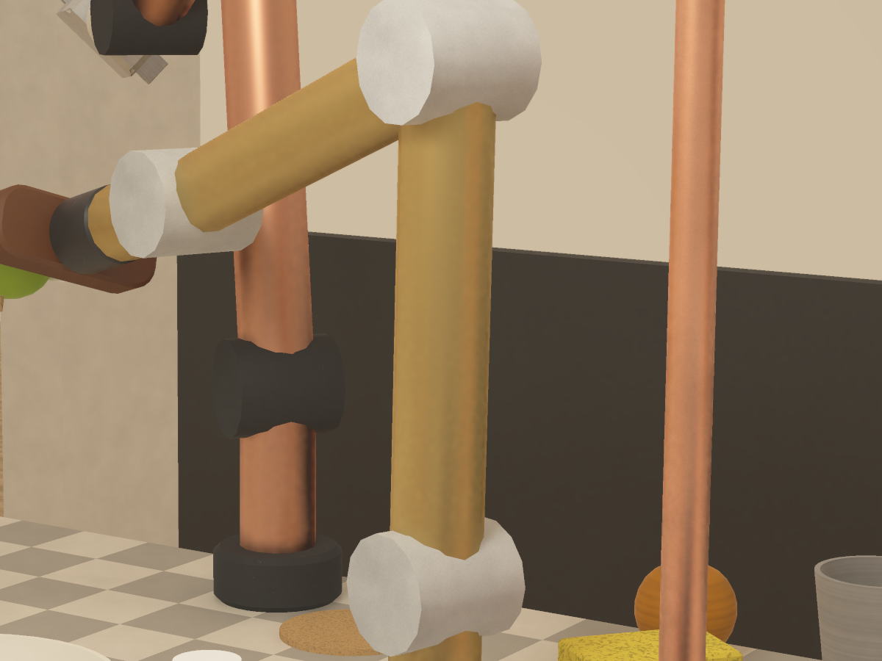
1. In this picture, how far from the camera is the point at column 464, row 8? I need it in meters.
It's roughly 1.16 metres from the lens.
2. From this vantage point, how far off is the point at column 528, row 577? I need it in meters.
It's roughly 1.85 metres from the lens.
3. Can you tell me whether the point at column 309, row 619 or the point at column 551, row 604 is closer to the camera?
The point at column 309, row 619 is closer.
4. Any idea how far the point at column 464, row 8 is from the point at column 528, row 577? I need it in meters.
About 0.77 metres apart.
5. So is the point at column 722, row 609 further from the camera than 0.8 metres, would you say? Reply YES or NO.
YES
